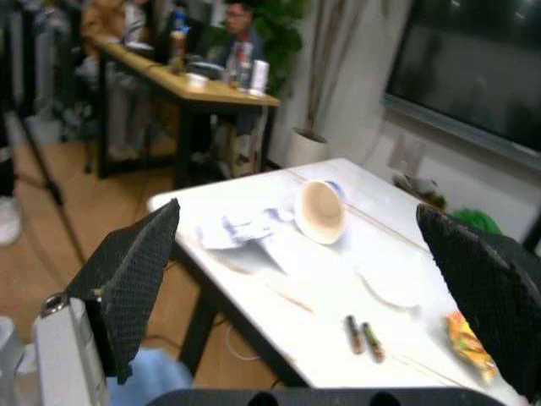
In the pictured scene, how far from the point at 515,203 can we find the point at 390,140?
94.2cm

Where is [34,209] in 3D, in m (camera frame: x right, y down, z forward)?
(-1.381, 0.031, 1.572)

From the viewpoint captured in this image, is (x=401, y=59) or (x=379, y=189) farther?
(x=401, y=59)

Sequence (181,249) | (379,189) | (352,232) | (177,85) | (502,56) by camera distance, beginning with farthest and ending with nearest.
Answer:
(502,56), (177,85), (379,189), (352,232), (181,249)

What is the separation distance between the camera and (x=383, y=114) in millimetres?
2439

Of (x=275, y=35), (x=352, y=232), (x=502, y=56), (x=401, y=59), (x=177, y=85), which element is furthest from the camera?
(x=275, y=35)

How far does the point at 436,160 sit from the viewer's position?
7.277 ft

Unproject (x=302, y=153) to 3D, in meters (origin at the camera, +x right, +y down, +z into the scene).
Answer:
(0.297, -0.334, 2.469)

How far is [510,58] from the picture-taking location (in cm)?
180.6

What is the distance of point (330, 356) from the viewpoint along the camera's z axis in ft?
1.01

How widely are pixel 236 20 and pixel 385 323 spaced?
207.3 centimetres

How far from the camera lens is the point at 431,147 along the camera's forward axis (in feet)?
7.28

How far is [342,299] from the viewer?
38.9 cm

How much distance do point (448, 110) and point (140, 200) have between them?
233.3 centimetres

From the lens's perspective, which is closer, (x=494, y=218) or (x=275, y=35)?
(x=494, y=218)

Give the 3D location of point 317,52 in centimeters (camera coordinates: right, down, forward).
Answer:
(43.3, -101.2, 245.3)

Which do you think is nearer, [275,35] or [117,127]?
[117,127]

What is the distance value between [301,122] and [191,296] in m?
1.98

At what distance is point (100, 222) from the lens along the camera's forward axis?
5.405ft

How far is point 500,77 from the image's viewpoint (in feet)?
6.06

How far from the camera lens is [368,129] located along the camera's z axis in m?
2.52

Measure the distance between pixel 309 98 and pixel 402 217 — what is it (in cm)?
197.0

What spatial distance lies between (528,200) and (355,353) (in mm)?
2356
